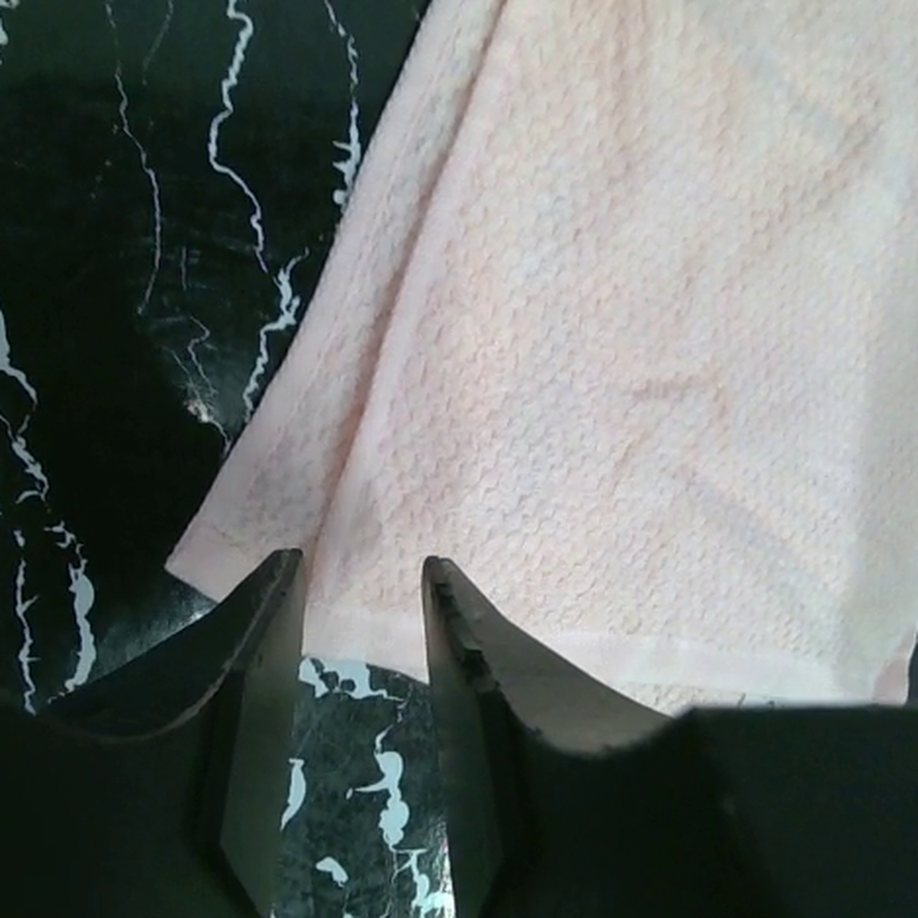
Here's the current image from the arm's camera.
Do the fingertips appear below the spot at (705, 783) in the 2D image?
no
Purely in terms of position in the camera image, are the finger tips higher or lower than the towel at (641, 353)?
lower
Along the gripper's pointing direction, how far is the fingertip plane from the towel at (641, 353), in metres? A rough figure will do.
0.07 metres
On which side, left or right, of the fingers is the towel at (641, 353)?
right
